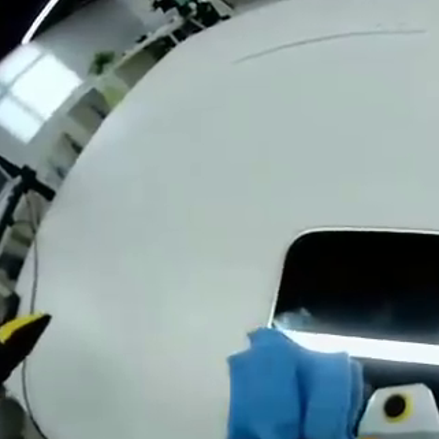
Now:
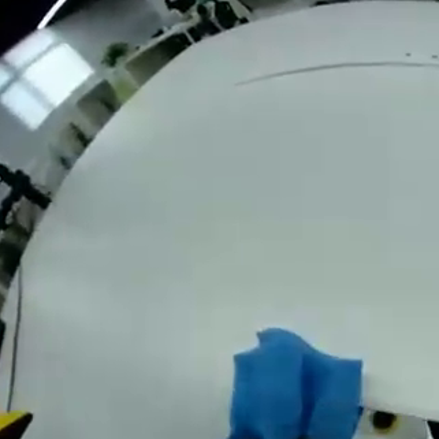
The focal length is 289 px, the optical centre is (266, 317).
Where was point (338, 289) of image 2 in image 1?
[333, 166]
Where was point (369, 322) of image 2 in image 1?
[361, 181]
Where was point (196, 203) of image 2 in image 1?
[208, 141]
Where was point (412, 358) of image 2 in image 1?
[401, 199]
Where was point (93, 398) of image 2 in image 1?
[115, 308]
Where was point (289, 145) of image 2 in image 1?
[283, 92]
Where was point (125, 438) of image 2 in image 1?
[146, 329]
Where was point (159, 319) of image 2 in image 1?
[181, 221]
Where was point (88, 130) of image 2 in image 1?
[80, 137]
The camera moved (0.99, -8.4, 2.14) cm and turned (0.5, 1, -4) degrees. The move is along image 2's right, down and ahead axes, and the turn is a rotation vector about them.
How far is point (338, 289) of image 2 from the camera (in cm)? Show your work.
In image 1: (333, 166)
Lens distortion: too large to triangulate
Estimated depth ≈ 15.7 cm
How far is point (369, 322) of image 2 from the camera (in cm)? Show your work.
In image 1: (361, 181)
Lens distortion: too large to triangulate
Estimated depth ≈ 14.4 cm
